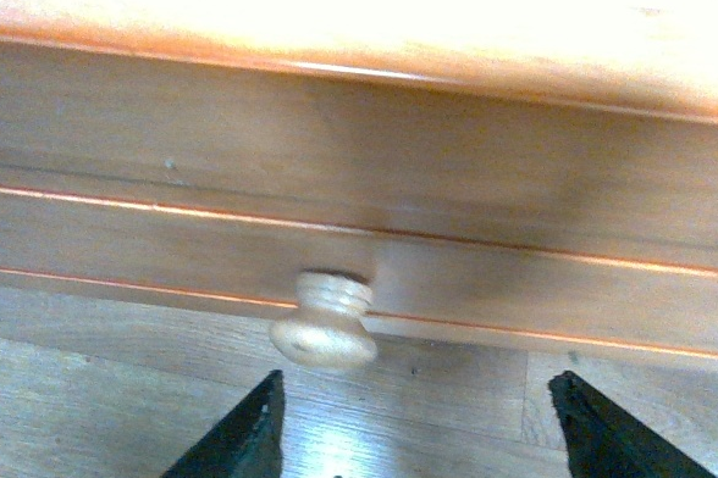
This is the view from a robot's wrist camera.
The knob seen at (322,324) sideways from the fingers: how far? 1.9 centimetres to the left.
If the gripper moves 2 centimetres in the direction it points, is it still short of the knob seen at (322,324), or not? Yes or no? No.
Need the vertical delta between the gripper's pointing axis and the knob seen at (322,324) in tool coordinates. 0.8 centimetres up.
